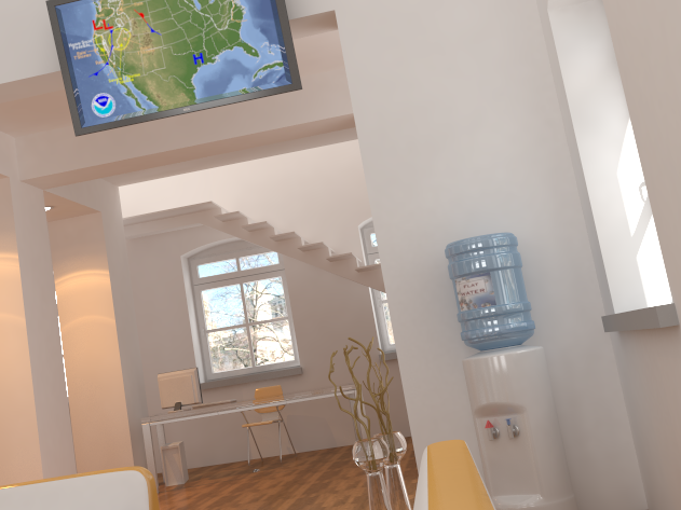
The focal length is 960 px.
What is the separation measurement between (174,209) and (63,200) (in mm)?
1859

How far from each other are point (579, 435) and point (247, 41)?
281cm

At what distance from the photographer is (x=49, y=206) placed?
952 centimetres

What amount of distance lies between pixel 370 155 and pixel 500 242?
97 centimetres

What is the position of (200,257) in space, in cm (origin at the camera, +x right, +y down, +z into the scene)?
(-183, 3, 1244)

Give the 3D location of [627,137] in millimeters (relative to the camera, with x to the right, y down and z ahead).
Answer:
(1460, -604, 4986)

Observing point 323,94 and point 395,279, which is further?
point 323,94

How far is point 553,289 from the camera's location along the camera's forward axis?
5263 millimetres

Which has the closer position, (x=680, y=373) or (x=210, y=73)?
(x=680, y=373)

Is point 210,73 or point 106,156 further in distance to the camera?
point 106,156

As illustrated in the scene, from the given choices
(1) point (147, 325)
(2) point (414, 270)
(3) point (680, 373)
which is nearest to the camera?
(3) point (680, 373)

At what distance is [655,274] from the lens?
4913mm

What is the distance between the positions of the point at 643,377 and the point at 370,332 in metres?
7.32

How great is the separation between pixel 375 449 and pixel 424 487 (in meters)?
2.91

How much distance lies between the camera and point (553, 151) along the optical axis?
533 centimetres

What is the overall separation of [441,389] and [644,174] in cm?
201

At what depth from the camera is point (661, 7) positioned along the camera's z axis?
118 inches

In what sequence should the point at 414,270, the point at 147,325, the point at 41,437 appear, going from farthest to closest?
the point at 147,325 > the point at 41,437 > the point at 414,270

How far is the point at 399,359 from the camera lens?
17.5 feet

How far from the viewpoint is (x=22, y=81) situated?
5.78 m

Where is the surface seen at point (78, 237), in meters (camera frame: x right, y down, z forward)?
(-2.86, -0.18, 10.28)

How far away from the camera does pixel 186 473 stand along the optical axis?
34.0 feet

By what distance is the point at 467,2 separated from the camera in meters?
5.46
